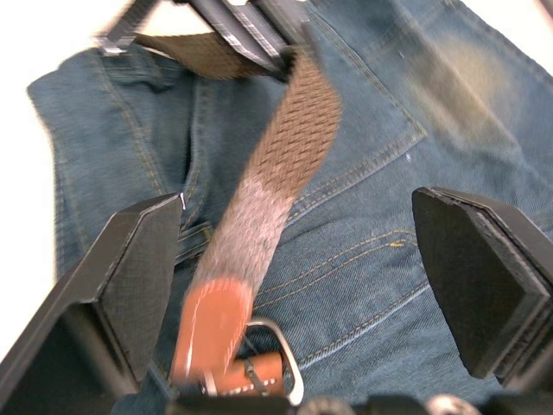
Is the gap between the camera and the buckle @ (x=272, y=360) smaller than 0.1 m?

nope

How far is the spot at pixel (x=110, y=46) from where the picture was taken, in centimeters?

17.5 cm

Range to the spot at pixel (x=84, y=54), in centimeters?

19.0 cm

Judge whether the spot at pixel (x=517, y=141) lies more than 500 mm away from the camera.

nope

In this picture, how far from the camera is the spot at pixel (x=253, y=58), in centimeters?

16.0 cm

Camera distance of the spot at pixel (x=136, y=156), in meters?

0.187 m

